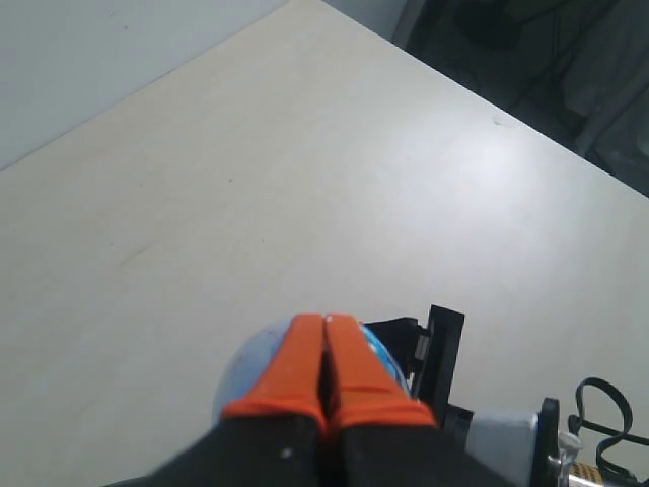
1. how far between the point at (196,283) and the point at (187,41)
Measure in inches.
roughly 11.2 in
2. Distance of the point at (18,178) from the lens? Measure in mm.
roughly 431 mm
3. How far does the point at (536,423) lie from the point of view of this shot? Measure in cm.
roughly 21.1 cm
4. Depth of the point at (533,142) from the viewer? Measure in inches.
roughly 25.3 in
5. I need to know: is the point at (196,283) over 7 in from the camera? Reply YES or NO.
YES
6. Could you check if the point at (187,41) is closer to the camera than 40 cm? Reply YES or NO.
NO
